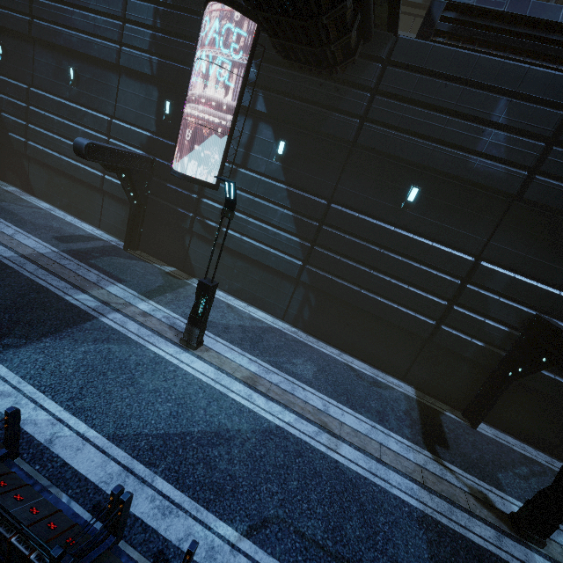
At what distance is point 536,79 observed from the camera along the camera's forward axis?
884 cm

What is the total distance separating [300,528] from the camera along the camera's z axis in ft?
18.8

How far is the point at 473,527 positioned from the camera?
711 centimetres

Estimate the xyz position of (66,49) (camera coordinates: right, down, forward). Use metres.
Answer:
(-10.98, -11.84, 14.38)

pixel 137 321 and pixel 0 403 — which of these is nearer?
pixel 0 403

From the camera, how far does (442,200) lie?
34.5 feet

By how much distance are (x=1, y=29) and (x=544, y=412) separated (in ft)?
106

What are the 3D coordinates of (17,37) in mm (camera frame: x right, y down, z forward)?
(-14365, -13265, 15297)

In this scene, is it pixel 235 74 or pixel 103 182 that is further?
pixel 103 182

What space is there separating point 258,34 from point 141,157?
7131 millimetres

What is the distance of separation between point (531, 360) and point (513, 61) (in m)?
9.96

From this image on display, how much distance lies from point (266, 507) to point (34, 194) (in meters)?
21.5

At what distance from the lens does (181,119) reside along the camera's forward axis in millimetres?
12492

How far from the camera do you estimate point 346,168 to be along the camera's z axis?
1138 centimetres

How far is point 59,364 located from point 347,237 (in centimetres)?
1037

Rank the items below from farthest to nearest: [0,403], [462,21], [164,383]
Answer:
1. [462,21]
2. [164,383]
3. [0,403]

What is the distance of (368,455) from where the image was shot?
8.08 meters

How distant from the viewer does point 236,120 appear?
38.7ft

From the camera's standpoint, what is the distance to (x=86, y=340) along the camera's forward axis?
8.29m

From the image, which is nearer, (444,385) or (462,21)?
(462,21)

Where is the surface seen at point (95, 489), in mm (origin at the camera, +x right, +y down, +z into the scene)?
(-3398, 3799, 5141)

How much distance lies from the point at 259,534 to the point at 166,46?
17.5 m

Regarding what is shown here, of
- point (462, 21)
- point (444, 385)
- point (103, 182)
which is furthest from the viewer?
point (103, 182)
